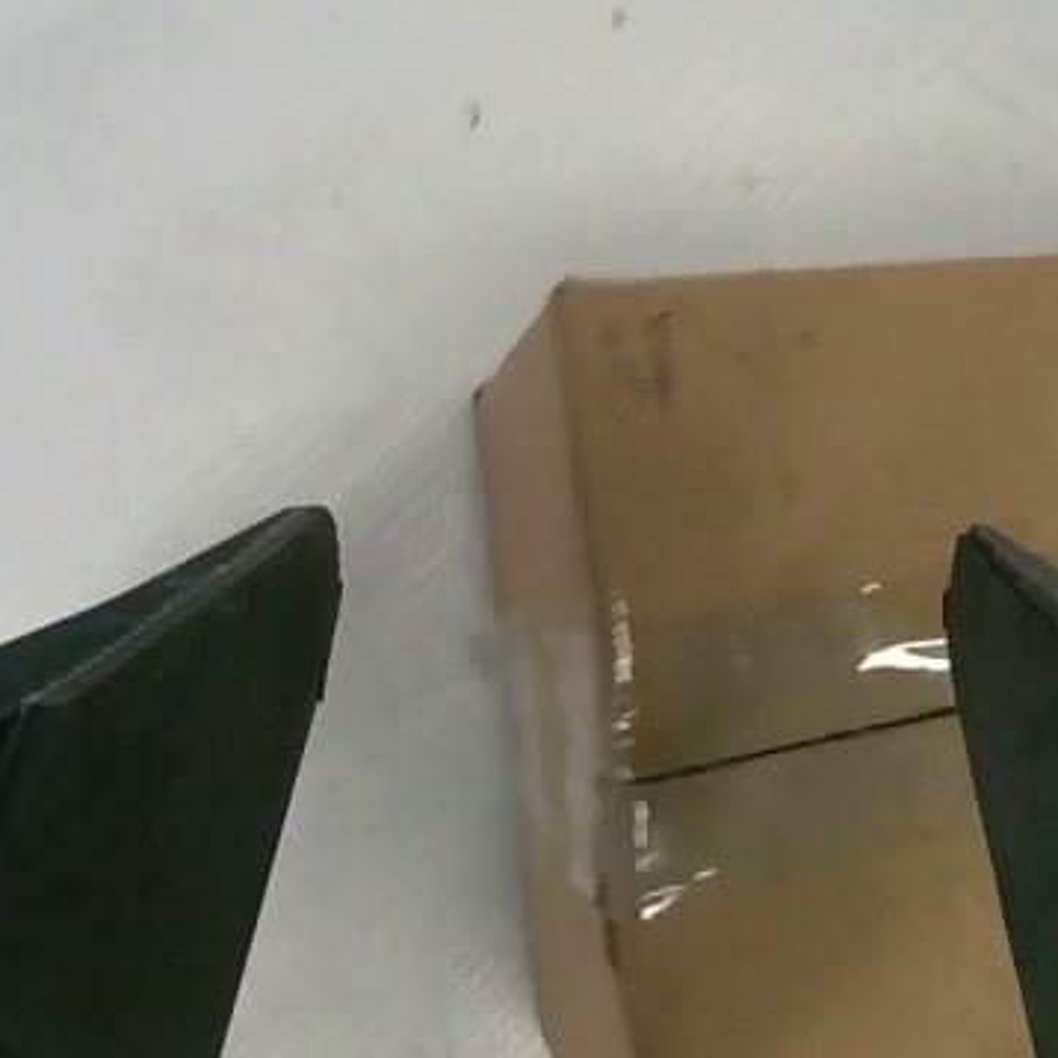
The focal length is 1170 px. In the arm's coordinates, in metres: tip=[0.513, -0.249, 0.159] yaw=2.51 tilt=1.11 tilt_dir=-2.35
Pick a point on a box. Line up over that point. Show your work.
Box: at (737, 465)
Going straight down, the gripper lands at: (578, 565)
Gap right in the image ≈ 0.025 m
Gap up in the image ≈ 0.017 m
Image right, in the arm's axes = (cos(yaw), sin(yaw)) = (cos(2.51), sin(2.51)) = (-0.807, 0.590)
Image up, in the arm's axes = (-sin(yaw), cos(yaw)) = (-0.590, -0.807)
Move = gap right × image right + gap up × image up = 0.025 × (-0.807, 0.590) + 0.017 × (-0.590, -0.807) = (-0.030, 0.001) m
Target = tip + move = (0.513, -0.249) + (-0.030, 0.001) = (0.483, -0.248) m
Length of the move = √((-0.030)² + 0.001²) = 0.030 m
Lined up to begin with (within 0.02 m)? 0.030 ≥ 0.02, so no
